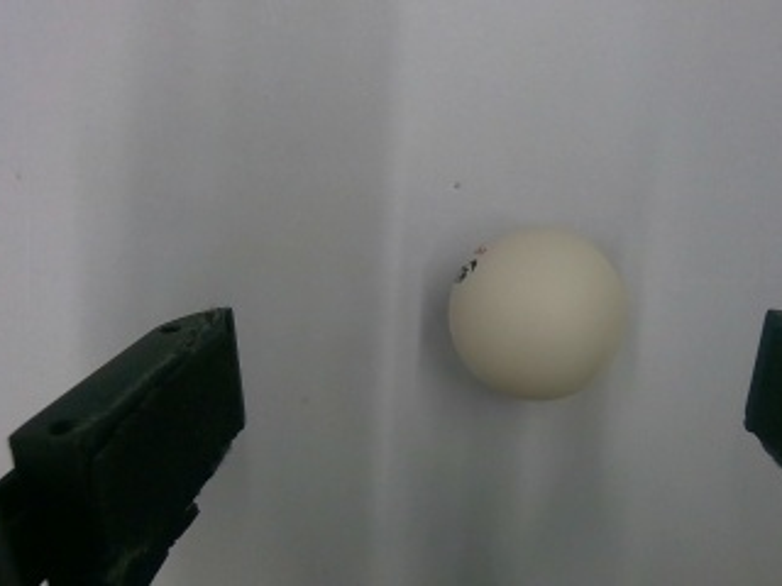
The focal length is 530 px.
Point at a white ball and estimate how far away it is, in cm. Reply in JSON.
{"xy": [538, 299], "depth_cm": 11.2}
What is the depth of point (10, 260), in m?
0.161
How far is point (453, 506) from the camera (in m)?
0.155
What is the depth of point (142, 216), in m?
0.156
